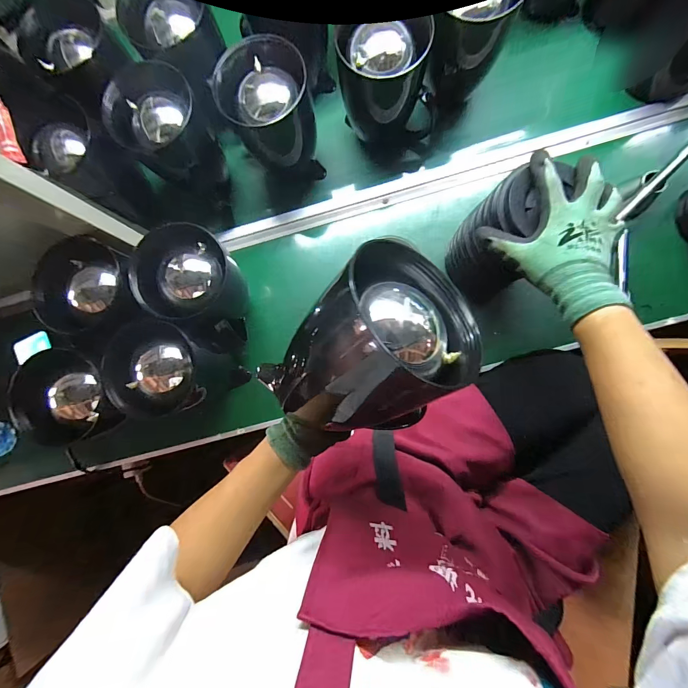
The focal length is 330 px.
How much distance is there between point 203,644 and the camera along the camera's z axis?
0.655 ft

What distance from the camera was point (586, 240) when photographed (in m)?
0.343

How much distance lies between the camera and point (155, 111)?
0.487 meters

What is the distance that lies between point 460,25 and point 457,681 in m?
0.705

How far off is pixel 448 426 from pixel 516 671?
334mm

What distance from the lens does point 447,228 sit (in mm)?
595

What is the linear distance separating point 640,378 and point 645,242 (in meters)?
0.502

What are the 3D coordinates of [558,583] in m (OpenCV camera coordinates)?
(0.290, 0.323, 0.449)

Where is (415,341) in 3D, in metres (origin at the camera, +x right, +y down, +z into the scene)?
(0.059, -0.002, 0.273)

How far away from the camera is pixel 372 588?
0.236 metres

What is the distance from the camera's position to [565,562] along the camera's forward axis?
1.445 feet

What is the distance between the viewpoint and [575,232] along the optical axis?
0.347m

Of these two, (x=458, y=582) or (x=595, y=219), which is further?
(x=595, y=219)

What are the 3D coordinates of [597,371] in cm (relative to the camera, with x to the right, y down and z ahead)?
(23.9, 2.6, 31.2)

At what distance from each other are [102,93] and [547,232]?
1.992 feet

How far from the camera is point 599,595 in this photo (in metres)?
0.554

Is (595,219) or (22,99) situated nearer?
(595,219)

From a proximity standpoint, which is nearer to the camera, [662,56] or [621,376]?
[621,376]

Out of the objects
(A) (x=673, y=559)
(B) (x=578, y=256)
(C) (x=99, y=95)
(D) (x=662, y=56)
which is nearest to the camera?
(A) (x=673, y=559)

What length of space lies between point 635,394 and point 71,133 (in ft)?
2.592

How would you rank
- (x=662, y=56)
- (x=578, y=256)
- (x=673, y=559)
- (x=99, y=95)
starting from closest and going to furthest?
(x=673, y=559) < (x=578, y=256) < (x=99, y=95) < (x=662, y=56)

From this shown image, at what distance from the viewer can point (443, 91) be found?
538 millimetres

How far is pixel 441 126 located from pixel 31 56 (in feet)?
2.142
